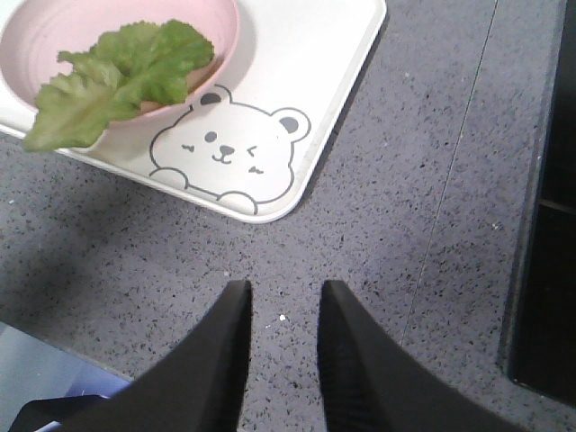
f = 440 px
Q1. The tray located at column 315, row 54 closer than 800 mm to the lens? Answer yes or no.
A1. yes

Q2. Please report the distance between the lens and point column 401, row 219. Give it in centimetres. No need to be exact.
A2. 29 cm

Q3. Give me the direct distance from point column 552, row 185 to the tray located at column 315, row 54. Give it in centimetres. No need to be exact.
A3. 20 cm

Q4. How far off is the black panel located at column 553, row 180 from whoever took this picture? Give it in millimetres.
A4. 296 mm

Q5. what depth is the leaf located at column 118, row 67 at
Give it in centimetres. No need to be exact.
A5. 33 cm

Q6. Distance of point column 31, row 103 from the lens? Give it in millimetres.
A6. 320 mm

